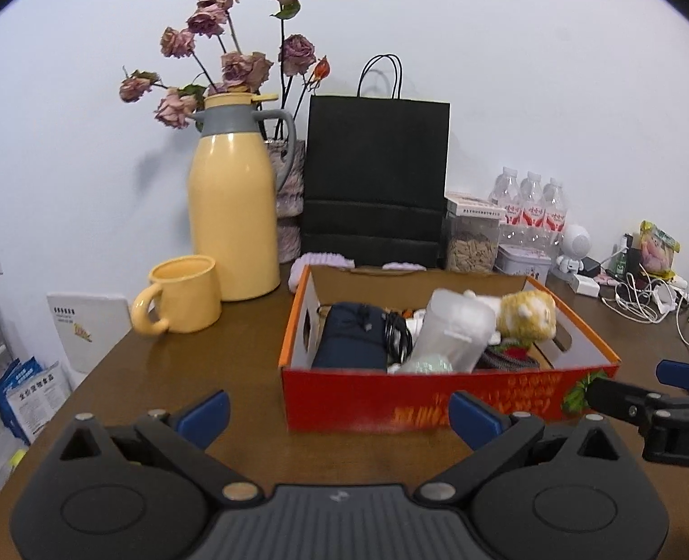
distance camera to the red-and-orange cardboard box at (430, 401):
244 mm
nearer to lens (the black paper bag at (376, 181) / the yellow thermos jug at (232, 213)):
The yellow thermos jug
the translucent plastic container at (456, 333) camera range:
279 mm
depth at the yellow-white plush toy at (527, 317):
298 mm
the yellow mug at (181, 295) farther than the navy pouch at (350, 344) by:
56 mm
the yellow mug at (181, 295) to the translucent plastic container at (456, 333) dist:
317 mm
